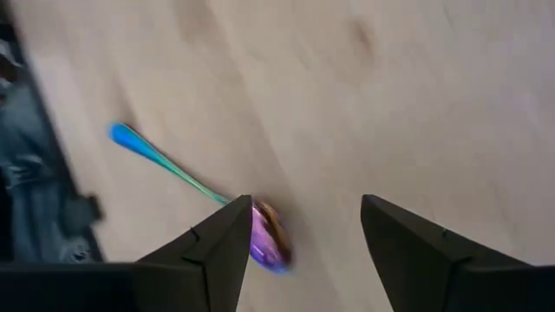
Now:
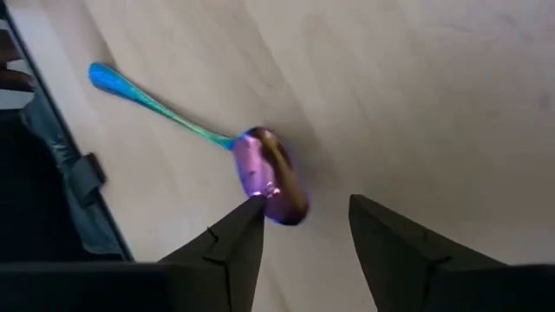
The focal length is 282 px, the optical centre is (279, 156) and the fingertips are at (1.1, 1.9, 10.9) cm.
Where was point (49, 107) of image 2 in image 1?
[45, 138]
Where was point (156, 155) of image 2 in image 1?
[161, 204]
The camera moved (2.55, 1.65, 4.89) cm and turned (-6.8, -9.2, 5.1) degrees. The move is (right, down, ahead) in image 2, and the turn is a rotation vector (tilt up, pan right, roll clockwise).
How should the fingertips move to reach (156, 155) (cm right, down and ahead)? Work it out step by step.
In image 1: (161, 204)
Lens distortion: small
With the camera's turn undone = (161, 204) rotated by (6.8, 9.2, -5.1) degrees = (215, 176)
Shift in x = 215 − 156 = 59 px
Pixels from centre = 215 − 279 = -64 px
Depth = (focal length × move right − pixels from centre × move ahead) / shift = (282 × 2.55 − (-64) × 4.89) / 59 = (719.1 − (-312.96)) / 59 = 1032.06 / 59 = 17.5 cm
Right of the camera = (x − centre x) × depth / focal length = (156 − 279) × 17.5 / 282 = -7.6 cm
Down from the camera = (y − centre y) × depth / focal length = (155 − 156) × 17.5 / 282 = -0.1 cm
Offset = (right, down, depth) − fingertips = (-7.6, -0.1, 17.5) − (1.1, 1.9, 10.9) = (-8.7, -2.0, 6.6) cm
If I closed now, would that point be between the fingertips? no
